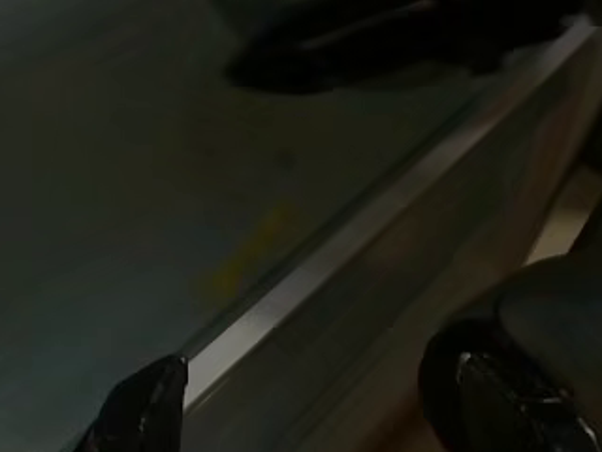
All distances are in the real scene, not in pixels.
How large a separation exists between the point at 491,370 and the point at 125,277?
27.4cm

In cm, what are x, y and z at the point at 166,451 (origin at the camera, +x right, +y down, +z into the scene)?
(-1.7, 2.8, 9.2)

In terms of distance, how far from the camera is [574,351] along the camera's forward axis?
0.915 feet

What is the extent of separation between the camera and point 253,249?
0.36 meters

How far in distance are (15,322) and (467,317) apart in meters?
0.20

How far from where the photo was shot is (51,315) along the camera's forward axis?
331 millimetres

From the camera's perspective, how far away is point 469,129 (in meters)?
0.38

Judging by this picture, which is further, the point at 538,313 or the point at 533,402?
the point at 538,313

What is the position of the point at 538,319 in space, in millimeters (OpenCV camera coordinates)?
(93, 37, 300)

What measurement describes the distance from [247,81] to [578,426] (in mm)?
177

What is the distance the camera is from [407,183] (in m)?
0.35

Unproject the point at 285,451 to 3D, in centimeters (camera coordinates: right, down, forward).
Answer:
(-1.0, 14.3, 47.8)

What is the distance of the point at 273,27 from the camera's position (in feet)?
0.76

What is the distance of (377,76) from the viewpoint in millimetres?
230

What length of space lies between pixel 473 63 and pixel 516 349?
127 millimetres

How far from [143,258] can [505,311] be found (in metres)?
0.16

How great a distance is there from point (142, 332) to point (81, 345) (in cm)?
2.6

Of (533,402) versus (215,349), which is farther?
(215,349)

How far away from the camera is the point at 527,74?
408 mm

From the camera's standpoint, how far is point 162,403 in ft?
0.30
